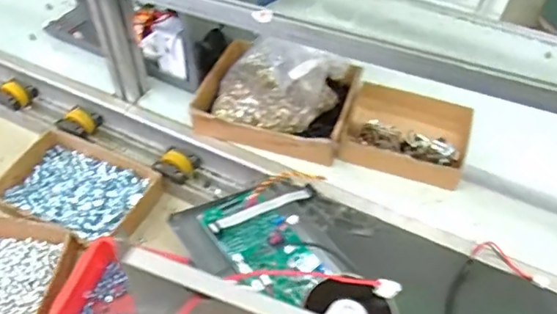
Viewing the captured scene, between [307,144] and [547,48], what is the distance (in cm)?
54.5

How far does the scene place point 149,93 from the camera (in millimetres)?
884

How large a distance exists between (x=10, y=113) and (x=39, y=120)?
0.155 ft

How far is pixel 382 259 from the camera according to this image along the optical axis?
2.195 ft

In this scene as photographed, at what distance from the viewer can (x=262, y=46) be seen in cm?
79.5

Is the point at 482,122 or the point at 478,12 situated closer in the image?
the point at 482,122

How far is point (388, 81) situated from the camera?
0.833 metres

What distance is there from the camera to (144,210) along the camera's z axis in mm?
795

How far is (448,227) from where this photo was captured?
2.334 feet

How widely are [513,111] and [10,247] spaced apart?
2.526ft

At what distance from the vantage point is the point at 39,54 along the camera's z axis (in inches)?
39.91

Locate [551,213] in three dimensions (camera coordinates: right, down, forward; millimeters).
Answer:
(371, 76, 720)

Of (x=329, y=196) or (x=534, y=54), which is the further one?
(x=534, y=54)

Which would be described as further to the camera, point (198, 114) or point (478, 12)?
point (478, 12)

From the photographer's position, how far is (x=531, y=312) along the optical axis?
1.963ft

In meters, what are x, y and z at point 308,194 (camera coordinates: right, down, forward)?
(0.040, 0.051, 0.720)

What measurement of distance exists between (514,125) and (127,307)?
63.0 cm

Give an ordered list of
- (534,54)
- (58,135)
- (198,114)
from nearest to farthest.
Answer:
(198,114) < (58,135) < (534,54)

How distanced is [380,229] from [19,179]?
1.814ft

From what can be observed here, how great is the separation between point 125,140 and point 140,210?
16.0cm

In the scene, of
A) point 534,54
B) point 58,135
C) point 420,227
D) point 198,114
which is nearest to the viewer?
point 420,227

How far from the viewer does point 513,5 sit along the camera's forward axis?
1213 millimetres

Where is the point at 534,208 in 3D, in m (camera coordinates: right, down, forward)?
(0.353, 0.071, 0.730)
